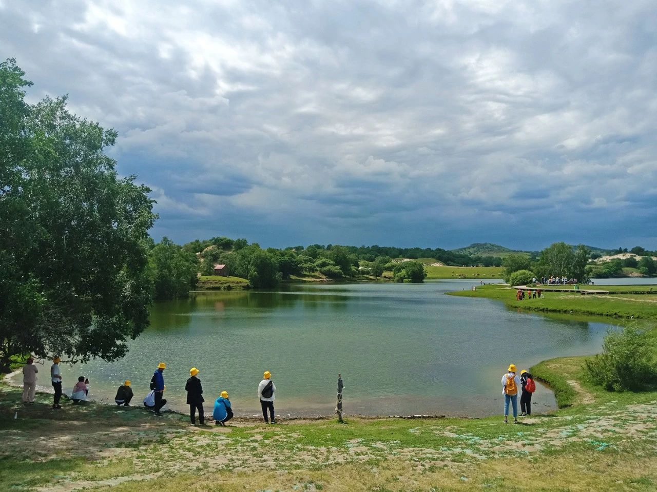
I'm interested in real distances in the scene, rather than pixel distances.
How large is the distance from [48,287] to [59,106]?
9.22 metres

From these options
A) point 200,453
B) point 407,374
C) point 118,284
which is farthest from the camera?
point 407,374

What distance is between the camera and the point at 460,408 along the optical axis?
82.6 feet

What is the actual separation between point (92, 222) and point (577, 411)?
79.7 feet

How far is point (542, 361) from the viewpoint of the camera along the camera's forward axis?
36.2 metres

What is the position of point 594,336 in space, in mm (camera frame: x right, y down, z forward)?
(28018, 9556, 49781)

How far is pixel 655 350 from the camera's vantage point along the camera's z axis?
1202 inches

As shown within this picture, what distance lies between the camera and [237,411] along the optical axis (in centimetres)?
2423

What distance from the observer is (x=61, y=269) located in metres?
22.6

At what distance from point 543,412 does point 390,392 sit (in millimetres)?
8435

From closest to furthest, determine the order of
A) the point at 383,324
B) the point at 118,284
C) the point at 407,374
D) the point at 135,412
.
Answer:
the point at 135,412 < the point at 118,284 < the point at 407,374 < the point at 383,324

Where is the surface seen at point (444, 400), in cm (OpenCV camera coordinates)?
(660, 876, 2681)

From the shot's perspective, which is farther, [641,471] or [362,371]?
[362,371]

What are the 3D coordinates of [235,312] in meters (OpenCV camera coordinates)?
(-14.58, 10.54, 74.25)

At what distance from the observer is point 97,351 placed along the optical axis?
24.5 metres

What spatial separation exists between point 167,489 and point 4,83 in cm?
1590

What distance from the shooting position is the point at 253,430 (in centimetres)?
1845

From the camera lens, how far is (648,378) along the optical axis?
2506 centimetres

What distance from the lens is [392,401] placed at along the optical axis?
26.6 meters

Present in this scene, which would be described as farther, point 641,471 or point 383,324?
point 383,324

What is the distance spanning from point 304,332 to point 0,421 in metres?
35.8

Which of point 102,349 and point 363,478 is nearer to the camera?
point 363,478

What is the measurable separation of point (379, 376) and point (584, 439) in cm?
1809
